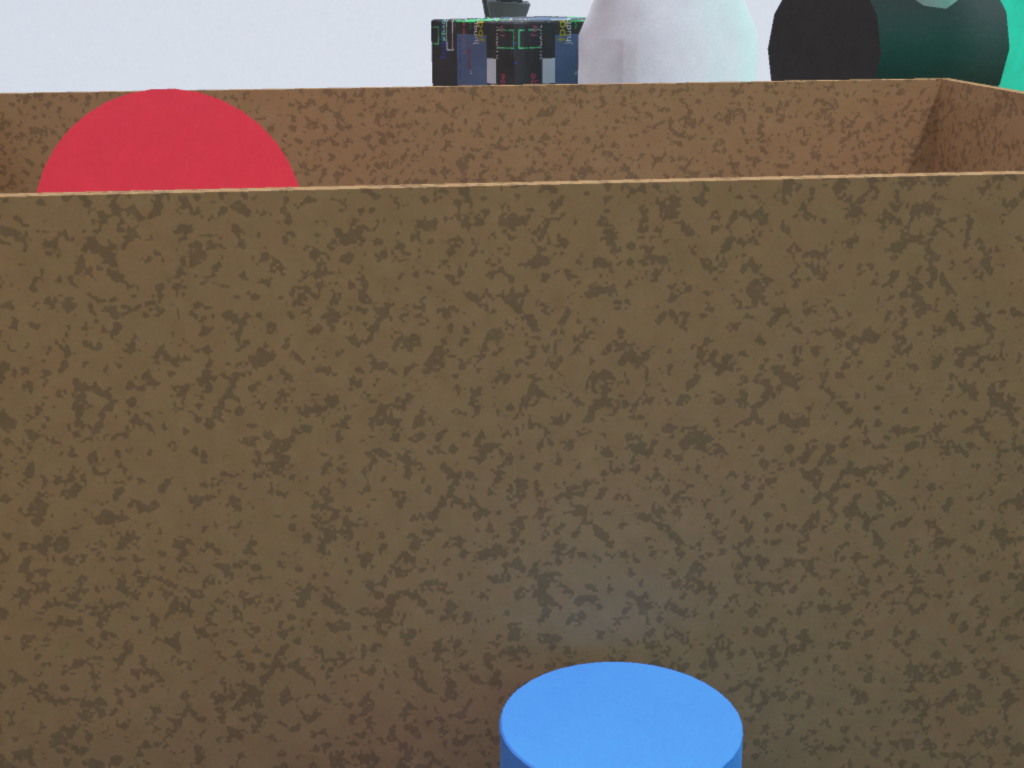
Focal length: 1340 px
**How far does the camera sit from the spot at (848, 710)?
(A) 21.8 inches (B) 12.4 inches**
B

**How far does the camera sit from the spot at (803, 643)?
(A) 6.4 inches (B) 12.2 inches**
B

**How far does the camera sit from the spot at (607, 418)?
(A) 7.6 inches (B) 11.4 inches (C) 3.4 inches (D) 5.1 inches**
B

**How far does the camera sit from the spot at (991, 572)?
(A) 12.2 inches (B) 7.8 inches**
A

**How far does the camera sit from the spot at (142, 394)?
(A) 10.9 inches (B) 17.9 inches**
A

**How far does the camera sit from the spot at (684, 15)?
(A) 10.1 inches (B) 21.1 inches (C) 44.1 inches (D) 4.8 inches**
B

**If I'm looking through this camera, how far away is the spot at (426, 492)?
(A) 11.4 inches (B) 8.0 inches**
A

**How much is the distance from the spot at (607, 418) to the spot at (991, 572)?
(A) 1.9 inches (B) 3.9 inches (C) 16.6 inches (D) 8.1 inches**
B

